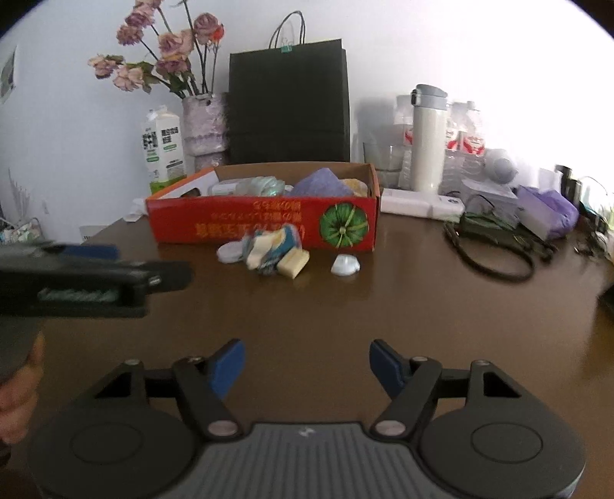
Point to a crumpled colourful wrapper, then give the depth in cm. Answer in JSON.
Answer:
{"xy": [273, 248], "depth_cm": 29.3}

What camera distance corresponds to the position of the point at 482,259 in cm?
32.9

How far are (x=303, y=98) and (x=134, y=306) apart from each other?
0.521 m

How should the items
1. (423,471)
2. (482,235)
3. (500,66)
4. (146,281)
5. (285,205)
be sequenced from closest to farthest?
1. (423,471)
2. (146,281)
3. (285,205)
4. (482,235)
5. (500,66)

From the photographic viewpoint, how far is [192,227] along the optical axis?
369mm

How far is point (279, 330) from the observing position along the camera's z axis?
0.240 meters

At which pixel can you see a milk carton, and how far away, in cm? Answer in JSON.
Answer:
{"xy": [163, 148], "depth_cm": 54.0}

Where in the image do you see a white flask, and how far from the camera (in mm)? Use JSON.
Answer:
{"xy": [428, 142], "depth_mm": 437}

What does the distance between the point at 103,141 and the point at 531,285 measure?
1.242 metres

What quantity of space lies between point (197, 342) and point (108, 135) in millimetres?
979

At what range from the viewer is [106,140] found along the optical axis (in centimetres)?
75.2

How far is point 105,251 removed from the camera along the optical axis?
0.617 feet

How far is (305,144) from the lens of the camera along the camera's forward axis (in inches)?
20.86

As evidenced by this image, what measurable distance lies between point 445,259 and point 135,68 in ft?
2.351

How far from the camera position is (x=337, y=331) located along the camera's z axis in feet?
0.775

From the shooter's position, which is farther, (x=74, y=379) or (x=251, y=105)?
(x=251, y=105)

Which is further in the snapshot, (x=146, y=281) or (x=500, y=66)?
(x=500, y=66)

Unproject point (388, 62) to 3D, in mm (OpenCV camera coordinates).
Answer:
(176, -473, 484)

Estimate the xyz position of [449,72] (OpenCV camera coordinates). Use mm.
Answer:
(311, -451, 456)

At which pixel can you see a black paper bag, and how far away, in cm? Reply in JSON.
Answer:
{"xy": [288, 100], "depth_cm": 49.1}

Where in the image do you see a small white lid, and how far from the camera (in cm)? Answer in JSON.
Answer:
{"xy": [345, 265], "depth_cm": 30.7}

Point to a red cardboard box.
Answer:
(265,225)

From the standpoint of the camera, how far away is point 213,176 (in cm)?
53.9
